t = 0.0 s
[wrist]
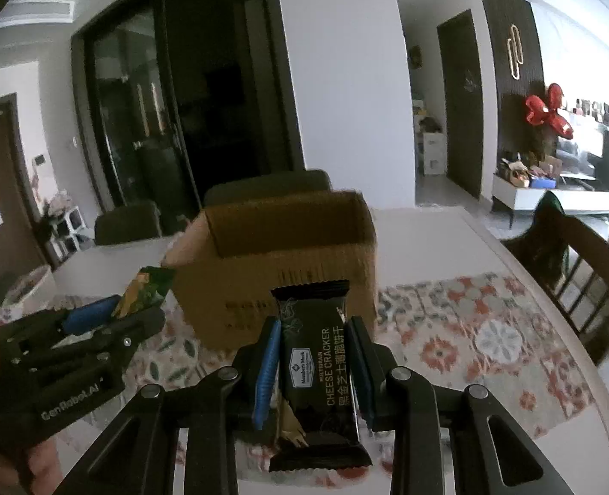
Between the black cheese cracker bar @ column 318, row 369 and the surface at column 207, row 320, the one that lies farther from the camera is the surface at column 207, row 320.
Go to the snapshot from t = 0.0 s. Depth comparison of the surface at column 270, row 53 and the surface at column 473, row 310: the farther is the surface at column 270, row 53.
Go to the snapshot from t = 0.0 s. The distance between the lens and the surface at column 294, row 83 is 1.125 m.
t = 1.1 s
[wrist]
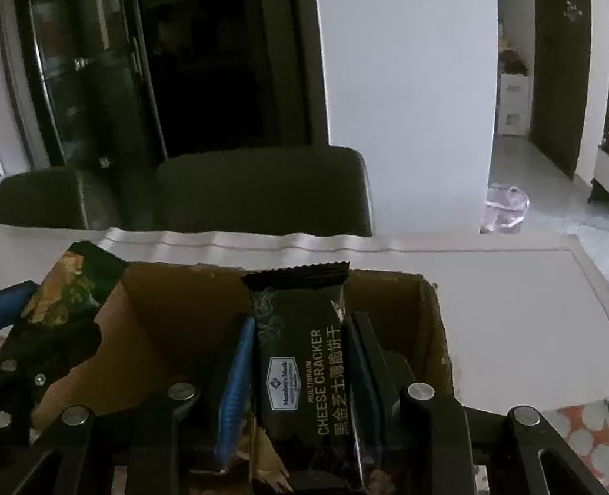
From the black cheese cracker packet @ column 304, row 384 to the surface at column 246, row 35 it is 1.421 m.
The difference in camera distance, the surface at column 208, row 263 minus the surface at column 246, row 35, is -0.712 m.
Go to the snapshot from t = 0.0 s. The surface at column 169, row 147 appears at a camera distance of 1.439 m.
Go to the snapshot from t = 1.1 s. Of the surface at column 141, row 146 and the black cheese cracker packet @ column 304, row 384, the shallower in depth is the black cheese cracker packet @ column 304, row 384.
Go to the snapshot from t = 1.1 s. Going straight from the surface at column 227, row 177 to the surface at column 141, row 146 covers 1.141 m.
